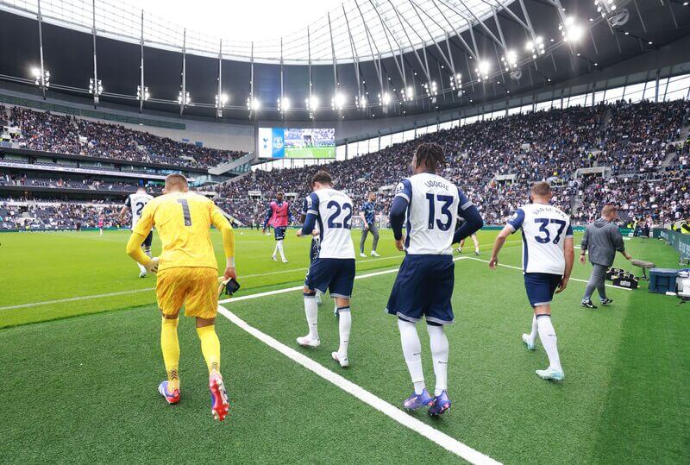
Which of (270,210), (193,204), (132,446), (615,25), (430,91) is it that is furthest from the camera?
(430,91)

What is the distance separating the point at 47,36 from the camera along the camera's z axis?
4225cm

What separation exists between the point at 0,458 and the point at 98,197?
63165mm

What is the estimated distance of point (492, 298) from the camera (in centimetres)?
680

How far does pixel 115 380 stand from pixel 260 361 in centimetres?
144

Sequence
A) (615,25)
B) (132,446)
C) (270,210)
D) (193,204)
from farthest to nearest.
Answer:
(615,25) → (270,210) → (193,204) → (132,446)

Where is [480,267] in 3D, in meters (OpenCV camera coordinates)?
(4.30, 1.09, 10.41)

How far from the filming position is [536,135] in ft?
132

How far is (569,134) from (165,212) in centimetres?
4540

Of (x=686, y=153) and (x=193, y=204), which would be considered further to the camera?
(x=686, y=153)

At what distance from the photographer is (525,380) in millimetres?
3504

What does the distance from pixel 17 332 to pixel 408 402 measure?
5.40 m

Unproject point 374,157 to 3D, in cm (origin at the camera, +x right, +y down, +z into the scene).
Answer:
(524, -1320, 5778)

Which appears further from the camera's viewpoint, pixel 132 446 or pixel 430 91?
pixel 430 91

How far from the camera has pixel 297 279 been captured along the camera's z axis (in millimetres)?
8555

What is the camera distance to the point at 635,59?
35.9 metres

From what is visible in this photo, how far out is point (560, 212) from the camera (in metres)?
3.97

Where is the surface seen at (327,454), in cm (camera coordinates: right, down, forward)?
(-13, 159, 235)

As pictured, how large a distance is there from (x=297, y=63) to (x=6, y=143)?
42001mm

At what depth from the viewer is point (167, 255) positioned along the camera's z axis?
2.96 metres

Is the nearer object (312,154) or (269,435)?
(269,435)

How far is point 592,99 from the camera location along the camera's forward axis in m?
40.5

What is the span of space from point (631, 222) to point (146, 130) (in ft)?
236
